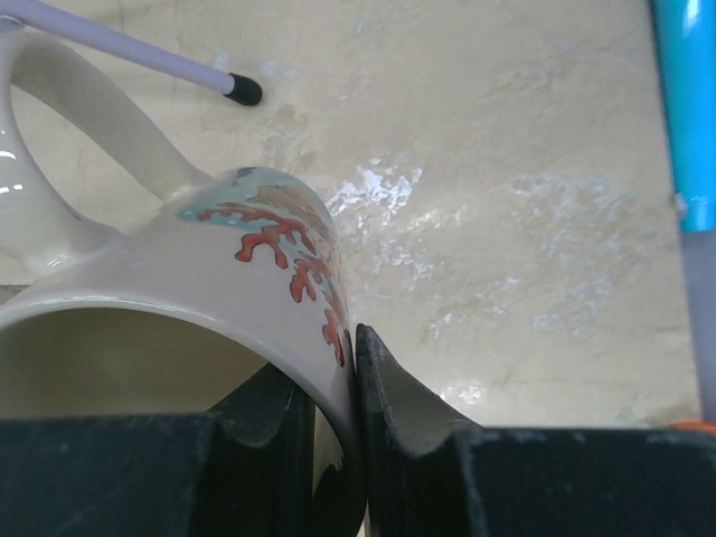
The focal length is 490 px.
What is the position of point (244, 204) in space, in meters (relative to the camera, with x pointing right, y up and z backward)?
(-0.033, 0.018, -0.138)

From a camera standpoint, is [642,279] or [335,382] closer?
[335,382]

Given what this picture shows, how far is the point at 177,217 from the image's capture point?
123 mm

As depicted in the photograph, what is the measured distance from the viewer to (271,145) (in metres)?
0.360

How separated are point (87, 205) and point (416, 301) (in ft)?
0.848

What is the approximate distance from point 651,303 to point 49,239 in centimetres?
40.1

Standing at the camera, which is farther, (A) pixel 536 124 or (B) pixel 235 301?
(A) pixel 536 124

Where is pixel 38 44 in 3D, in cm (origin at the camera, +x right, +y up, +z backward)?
(-7.1, 4.9, -10.4)

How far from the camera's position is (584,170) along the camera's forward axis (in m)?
0.369

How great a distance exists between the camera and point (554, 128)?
0.367 meters

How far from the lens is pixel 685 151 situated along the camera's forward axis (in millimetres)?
363

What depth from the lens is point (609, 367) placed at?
14.79 inches

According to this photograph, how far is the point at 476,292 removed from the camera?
37.0 centimetres

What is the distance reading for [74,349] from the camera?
0.429 ft

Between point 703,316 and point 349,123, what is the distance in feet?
1.029

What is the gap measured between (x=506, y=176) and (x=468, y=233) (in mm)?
51

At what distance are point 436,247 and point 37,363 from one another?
0.287m

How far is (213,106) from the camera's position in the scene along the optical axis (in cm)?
35.8

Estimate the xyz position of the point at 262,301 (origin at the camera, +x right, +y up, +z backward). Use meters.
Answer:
(-0.020, -0.007, -0.102)

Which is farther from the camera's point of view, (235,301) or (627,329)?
(627,329)

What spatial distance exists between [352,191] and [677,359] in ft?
0.918
